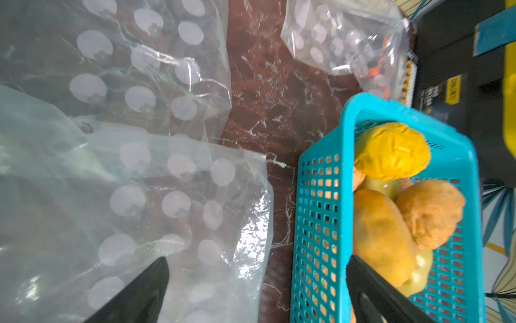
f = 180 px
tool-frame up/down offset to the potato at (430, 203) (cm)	down 4.0
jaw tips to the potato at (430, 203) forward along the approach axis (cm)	9.4
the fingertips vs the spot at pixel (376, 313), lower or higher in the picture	higher
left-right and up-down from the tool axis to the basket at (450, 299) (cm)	right 26.5, down 18.2
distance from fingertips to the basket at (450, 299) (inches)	13.0
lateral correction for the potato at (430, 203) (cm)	right 19.0
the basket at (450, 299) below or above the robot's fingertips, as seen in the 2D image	below
